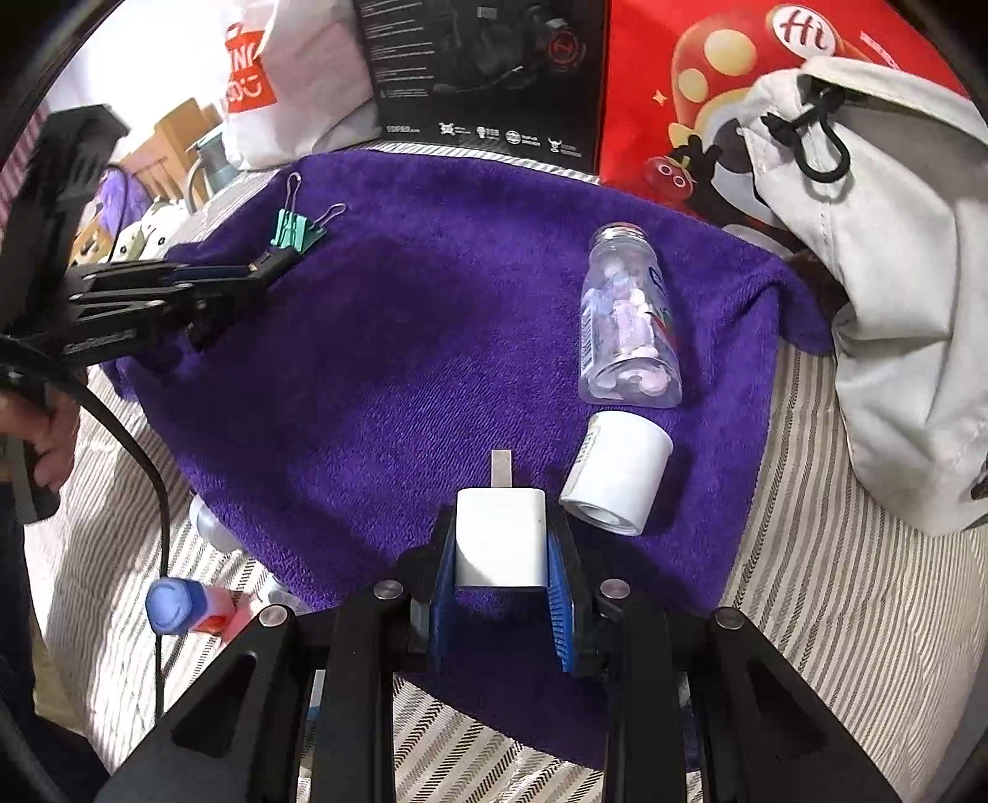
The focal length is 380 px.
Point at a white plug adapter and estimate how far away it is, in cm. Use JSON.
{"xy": [499, 519], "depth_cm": 10.4}
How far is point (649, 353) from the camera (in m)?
0.115
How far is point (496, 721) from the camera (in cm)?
8.1
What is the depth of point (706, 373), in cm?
14.3
